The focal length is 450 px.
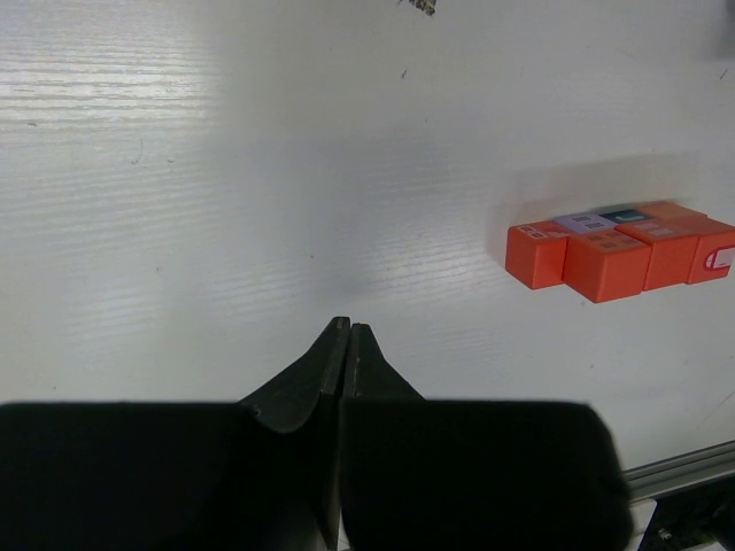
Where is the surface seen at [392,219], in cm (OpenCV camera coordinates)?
(1.4, -3.3, 25.2)

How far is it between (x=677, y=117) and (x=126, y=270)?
328mm

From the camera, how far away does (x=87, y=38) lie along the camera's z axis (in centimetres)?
18.2

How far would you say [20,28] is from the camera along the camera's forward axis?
0.577ft

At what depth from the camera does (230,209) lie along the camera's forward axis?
0.742 feet

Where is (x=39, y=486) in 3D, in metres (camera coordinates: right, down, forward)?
(-0.023, 0.014, 0.031)

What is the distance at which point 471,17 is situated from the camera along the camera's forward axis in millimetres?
218

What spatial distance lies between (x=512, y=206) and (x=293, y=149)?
133 millimetres

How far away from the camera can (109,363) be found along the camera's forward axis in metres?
0.243

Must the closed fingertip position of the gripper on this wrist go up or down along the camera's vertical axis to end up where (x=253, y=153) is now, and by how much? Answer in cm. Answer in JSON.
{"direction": "up", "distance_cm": 7.8}

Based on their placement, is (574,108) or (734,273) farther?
(734,273)

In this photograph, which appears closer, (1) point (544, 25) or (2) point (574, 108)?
(1) point (544, 25)

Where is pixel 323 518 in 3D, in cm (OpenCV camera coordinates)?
(-0.7, 3.9, 7.4)

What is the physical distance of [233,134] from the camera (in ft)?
0.697

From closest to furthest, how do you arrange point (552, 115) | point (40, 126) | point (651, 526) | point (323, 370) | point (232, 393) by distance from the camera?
point (323, 370) < point (40, 126) < point (552, 115) < point (232, 393) < point (651, 526)

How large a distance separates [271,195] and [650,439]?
40.6cm

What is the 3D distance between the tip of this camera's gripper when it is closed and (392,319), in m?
0.133

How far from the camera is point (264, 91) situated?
0.683 feet

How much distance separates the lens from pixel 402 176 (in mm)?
243

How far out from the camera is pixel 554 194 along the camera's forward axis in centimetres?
27.3

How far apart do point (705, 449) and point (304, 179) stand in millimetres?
480

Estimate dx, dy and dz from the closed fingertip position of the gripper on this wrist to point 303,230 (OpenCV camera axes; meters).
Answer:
(-0.028, -0.043, 0.091)

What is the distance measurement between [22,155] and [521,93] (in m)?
0.242

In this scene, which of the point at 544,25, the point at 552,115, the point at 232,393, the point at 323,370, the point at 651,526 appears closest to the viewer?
the point at 323,370

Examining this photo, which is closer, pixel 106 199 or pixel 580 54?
pixel 106 199

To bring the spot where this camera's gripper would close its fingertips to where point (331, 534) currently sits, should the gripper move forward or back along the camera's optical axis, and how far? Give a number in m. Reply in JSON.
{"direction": "back", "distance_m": 0.064}

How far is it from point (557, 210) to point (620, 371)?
6.51 inches
